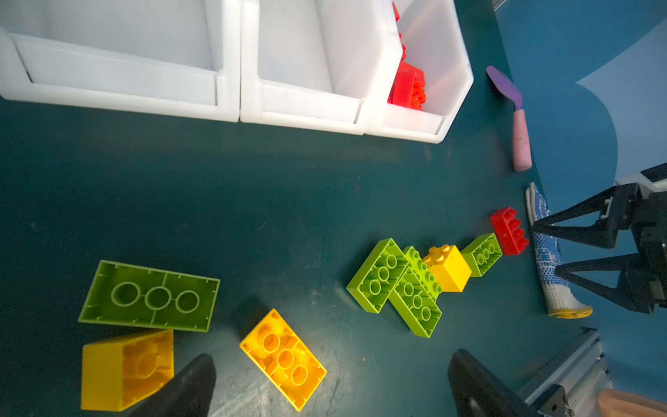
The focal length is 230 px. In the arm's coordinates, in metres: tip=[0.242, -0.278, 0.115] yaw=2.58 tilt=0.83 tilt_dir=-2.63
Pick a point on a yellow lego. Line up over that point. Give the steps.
Yellow lego: at (128, 364)
Spot straight below the gripper: (270, 331)
Error right in the image ≈ -0.078 m
Error up in the image ≈ -0.009 m
Image right, in the arm's axes = (cos(yaw), sin(yaw)) = (cos(2.58), sin(2.58)) = (-0.846, 0.533)
Image up, in the arm's axes = (-sin(yaw), cos(yaw)) = (-0.533, -0.846)
Move = error right × image right + error up × image up = -0.078 × (-0.846, 0.533) + (-0.009) × (-0.533, -0.846) = (0.071, -0.034) m
New position = tip + move = (0.242, -0.278) + (0.071, -0.034) = (0.313, -0.312) m
Length of the move = √(0.071² + (-0.034)²) = 0.079 m
Lined up already (within 0.02 m)? 0.079 ≥ 0.02, so no
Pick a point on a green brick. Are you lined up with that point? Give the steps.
Green brick: at (135, 296)
Spot straight below the gripper: (270, 331)
Error right in the image ≈ -0.081 m
Error up in the image ≈ 0.024 m
Image right, in the arm's axes = (cos(yaw), sin(yaw)) = (cos(2.58), sin(2.58)) = (-0.846, 0.533)
Image up, in the arm's axes = (-sin(yaw), cos(yaw)) = (-0.533, -0.846)
Move = error right × image right + error up × image up = -0.081 × (-0.846, 0.533) + 0.024 × (-0.533, -0.846) = (0.056, -0.063) m
New position = tip + move = (0.242, -0.278) + (0.056, -0.063) = (0.298, -0.341) m
Length of the move = √(0.056² + (-0.063)²) = 0.084 m
Lined up (within 0.02 m)? 0.084 ≥ 0.02, so no
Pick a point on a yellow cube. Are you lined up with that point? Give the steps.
Yellow cube: at (450, 270)
Spot straight below the gripper: (270, 331)
Error right in the image ≈ 0.190 m
Error up in the image ≈ 0.045 m
Image right, in the arm's axes = (cos(yaw), sin(yaw)) = (cos(2.58), sin(2.58)) = (-0.846, 0.533)
Image up, in the arm's axes = (-sin(yaw), cos(yaw)) = (-0.533, -0.846)
Move = error right × image right + error up × image up = 0.190 × (-0.846, 0.533) + 0.045 × (-0.533, -0.846) = (-0.185, 0.063) m
New position = tip + move = (0.242, -0.278) + (-0.185, 0.063) = (0.057, -0.215) m
Length of the move = √((-0.185)² + 0.063²) = 0.195 m
Lined up (within 0.02 m)? 0.195 ≥ 0.02, so no
